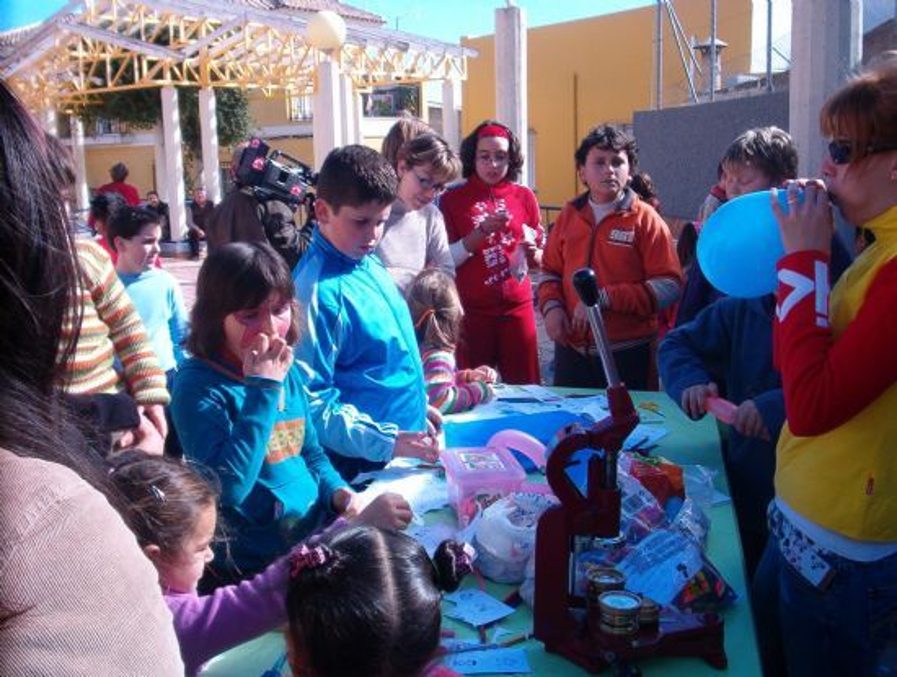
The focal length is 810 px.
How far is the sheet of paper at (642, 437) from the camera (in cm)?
247.5
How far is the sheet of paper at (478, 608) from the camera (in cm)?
152.3
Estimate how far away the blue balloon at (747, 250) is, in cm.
174.6
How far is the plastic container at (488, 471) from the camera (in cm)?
188.7
